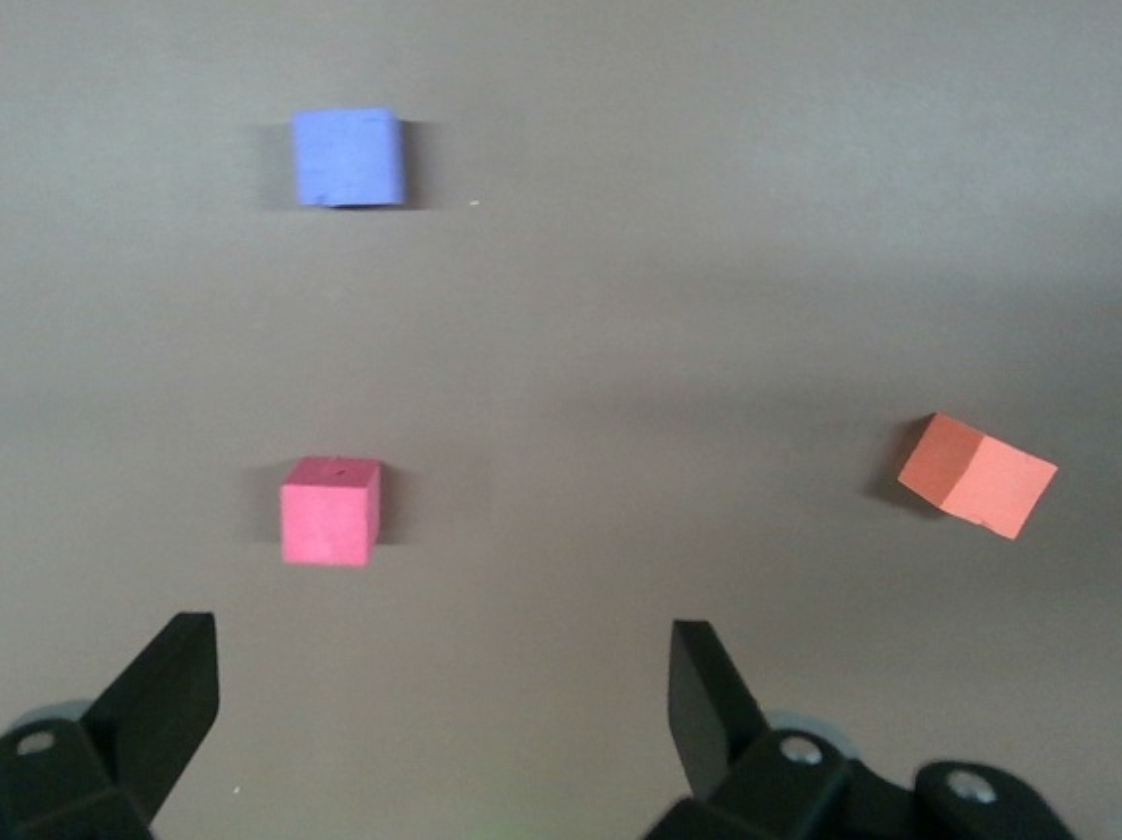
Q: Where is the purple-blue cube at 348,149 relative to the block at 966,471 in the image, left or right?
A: left
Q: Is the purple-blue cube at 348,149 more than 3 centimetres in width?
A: yep
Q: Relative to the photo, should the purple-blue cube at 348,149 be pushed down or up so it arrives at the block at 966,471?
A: down
